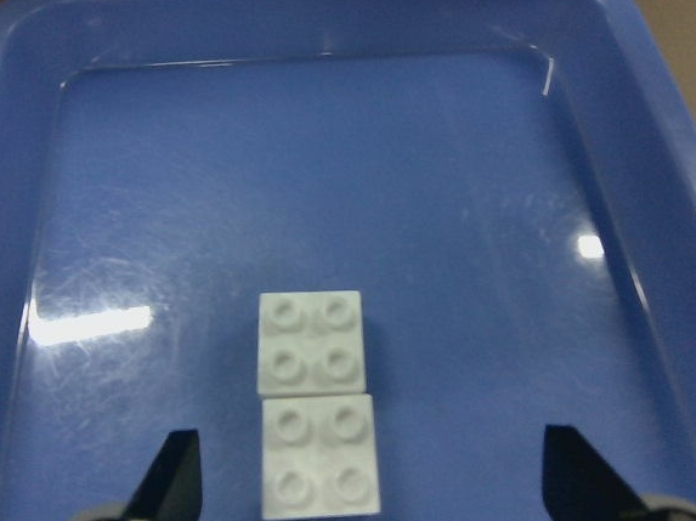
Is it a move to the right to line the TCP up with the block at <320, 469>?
no
